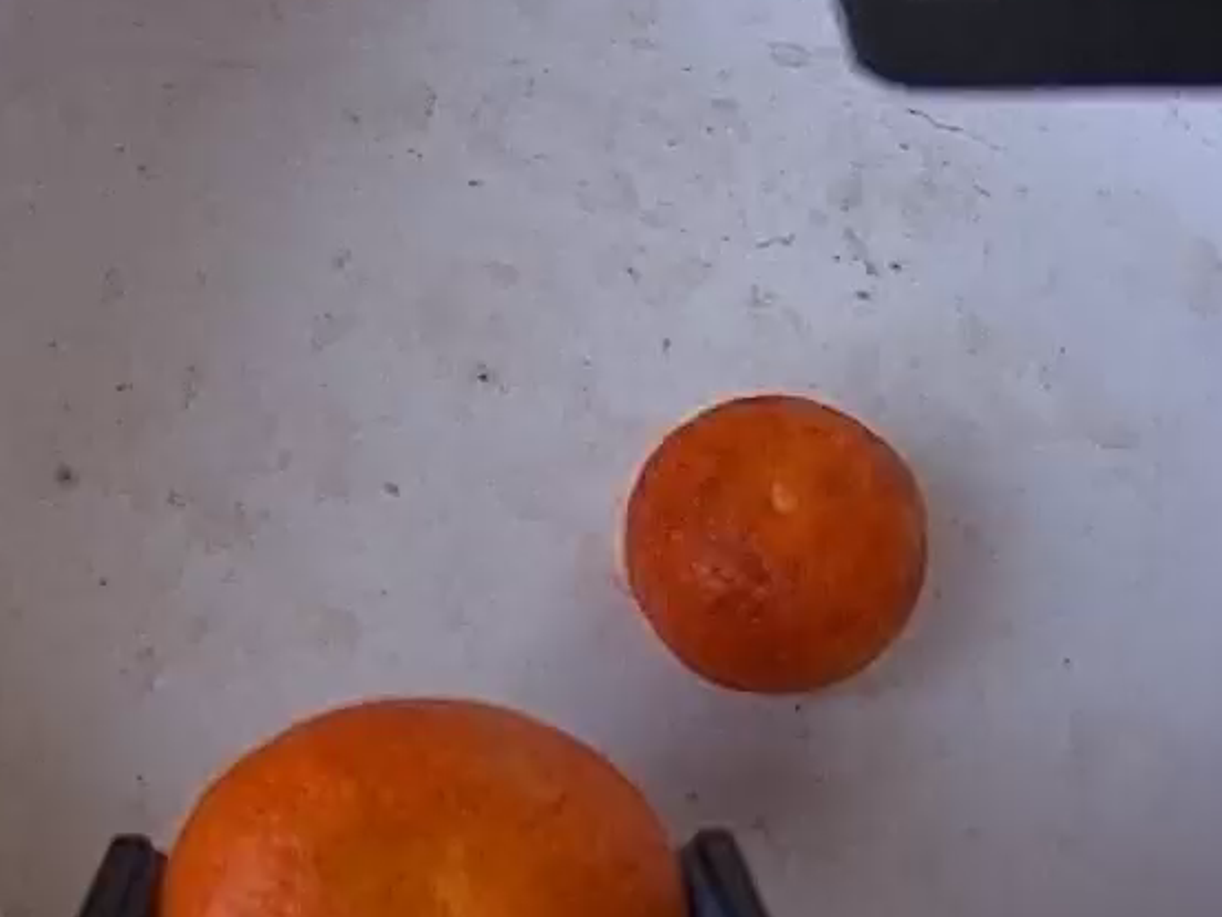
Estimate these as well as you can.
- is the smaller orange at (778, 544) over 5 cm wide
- no
